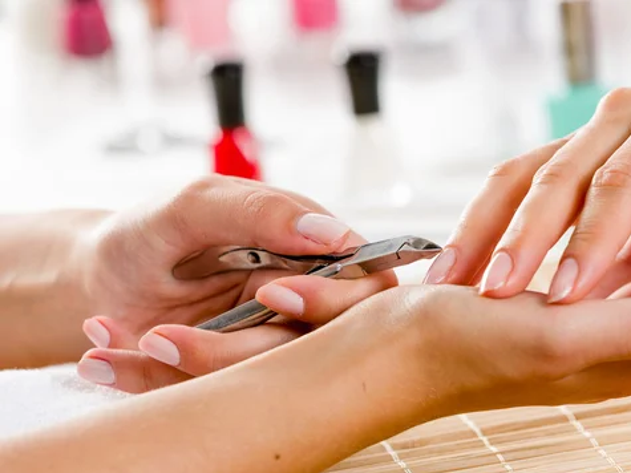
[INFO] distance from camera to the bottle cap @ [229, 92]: 95.5 cm
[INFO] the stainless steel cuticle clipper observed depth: 66.5 cm
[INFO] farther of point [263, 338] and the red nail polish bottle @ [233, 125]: the red nail polish bottle @ [233, 125]
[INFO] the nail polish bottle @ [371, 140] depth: 99.2 cm
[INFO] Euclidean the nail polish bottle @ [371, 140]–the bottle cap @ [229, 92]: 8.2 cm
